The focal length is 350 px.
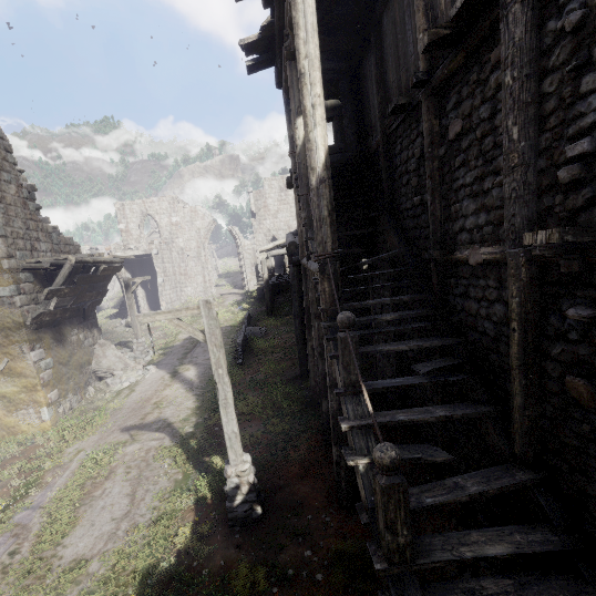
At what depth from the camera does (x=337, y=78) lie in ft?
35.2

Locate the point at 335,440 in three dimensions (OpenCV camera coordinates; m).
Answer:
(0.76, 2.94, 7.16)

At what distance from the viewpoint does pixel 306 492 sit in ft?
26.2

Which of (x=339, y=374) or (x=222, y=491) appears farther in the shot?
(x=222, y=491)

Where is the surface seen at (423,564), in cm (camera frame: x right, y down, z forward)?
(135, 288, 369)

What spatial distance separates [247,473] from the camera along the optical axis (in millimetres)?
7288

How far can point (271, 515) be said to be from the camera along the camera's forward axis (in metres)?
7.44

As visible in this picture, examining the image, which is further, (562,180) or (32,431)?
(32,431)

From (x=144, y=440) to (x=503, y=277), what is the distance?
11.2 m

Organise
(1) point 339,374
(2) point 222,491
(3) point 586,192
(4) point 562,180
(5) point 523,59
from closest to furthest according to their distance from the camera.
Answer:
(3) point 586,192
(4) point 562,180
(5) point 523,59
(1) point 339,374
(2) point 222,491

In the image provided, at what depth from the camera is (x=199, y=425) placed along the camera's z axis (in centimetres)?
1178

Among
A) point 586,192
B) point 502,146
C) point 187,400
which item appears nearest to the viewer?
point 586,192

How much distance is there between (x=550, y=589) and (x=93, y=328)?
1946 centimetres

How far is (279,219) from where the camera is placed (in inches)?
1455

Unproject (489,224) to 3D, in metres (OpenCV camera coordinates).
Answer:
(2.64, -1.00, 4.98)

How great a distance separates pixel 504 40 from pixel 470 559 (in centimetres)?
575

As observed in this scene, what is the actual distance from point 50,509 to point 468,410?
972 cm

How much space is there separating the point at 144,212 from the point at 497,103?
119ft

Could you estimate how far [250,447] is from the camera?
10.2 meters

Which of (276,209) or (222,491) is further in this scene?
(276,209)

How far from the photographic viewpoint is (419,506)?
4.26 meters

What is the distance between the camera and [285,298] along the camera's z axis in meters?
31.7

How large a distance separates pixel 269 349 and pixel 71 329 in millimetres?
9240
